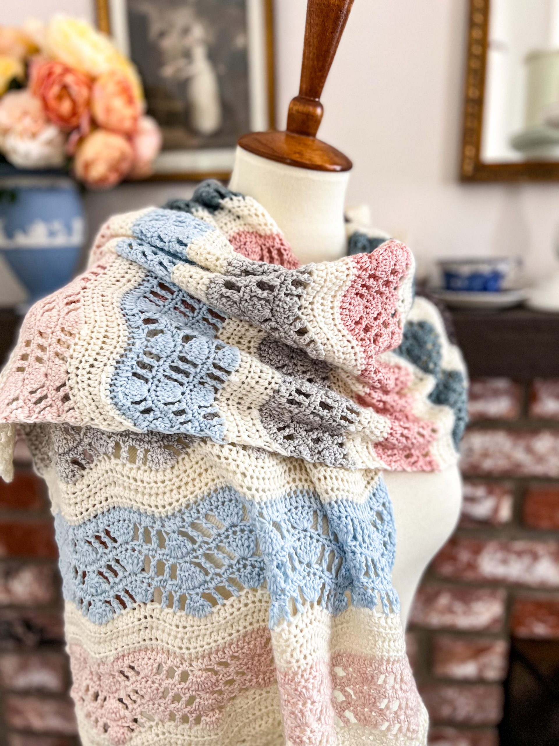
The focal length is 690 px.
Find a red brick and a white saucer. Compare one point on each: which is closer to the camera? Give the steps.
Red brick: pixel (459, 609), depth ≈ 121.5 cm
White saucer: pixel (481, 298), depth ≈ 102.4 cm
Depths: 102.4 < 121.5
Closer to the camera: white saucer
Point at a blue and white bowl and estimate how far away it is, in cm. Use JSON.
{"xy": [478, 274], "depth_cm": 103.0}
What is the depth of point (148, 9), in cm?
109.7
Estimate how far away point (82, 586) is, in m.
0.72
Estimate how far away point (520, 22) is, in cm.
105.5
